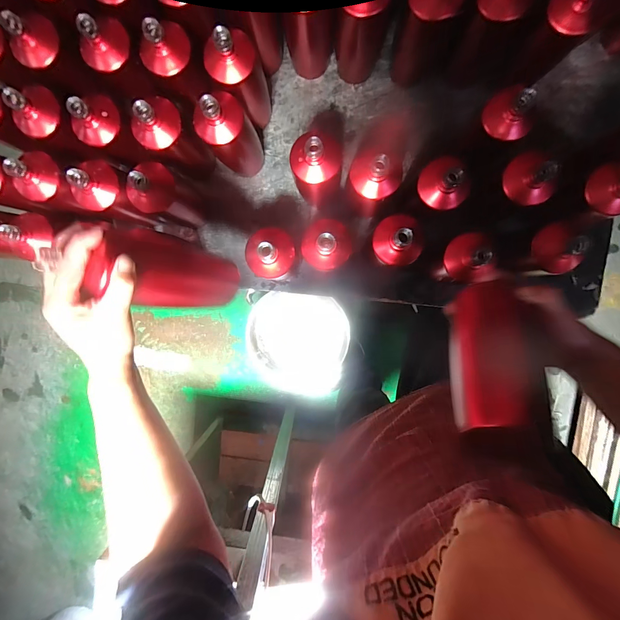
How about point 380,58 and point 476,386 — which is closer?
point 476,386

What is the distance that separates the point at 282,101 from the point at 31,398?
4.829 ft

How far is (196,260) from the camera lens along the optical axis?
0.421m

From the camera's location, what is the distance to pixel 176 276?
0.415 metres

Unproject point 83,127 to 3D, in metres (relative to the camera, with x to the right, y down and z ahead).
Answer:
(-0.355, -0.287, 0.496)

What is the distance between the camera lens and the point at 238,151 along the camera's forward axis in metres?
0.548

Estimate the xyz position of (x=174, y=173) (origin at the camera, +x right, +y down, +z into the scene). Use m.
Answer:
(-0.259, -0.263, 0.607)

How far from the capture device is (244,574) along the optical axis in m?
0.514

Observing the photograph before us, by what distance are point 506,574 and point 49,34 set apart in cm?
81.8

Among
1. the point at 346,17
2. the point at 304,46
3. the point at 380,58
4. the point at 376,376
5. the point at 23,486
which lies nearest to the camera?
the point at 346,17

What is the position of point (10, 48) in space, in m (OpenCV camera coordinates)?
(-0.456, -0.400, 0.482)

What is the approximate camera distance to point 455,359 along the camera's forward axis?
331 millimetres

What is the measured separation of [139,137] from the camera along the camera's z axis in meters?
0.494

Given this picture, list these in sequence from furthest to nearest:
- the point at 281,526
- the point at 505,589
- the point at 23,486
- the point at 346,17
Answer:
the point at 23,486 > the point at 281,526 > the point at 346,17 > the point at 505,589

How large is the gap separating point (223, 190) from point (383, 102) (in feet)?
1.183

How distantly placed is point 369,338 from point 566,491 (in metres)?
0.670

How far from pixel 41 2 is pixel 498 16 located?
0.682m

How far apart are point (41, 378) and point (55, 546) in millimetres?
775

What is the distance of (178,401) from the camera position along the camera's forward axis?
127.5 cm

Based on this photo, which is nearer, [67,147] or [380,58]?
[67,147]

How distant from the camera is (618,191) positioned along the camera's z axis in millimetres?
450

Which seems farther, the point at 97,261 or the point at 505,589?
the point at 97,261

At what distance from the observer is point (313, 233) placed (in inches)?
19.09
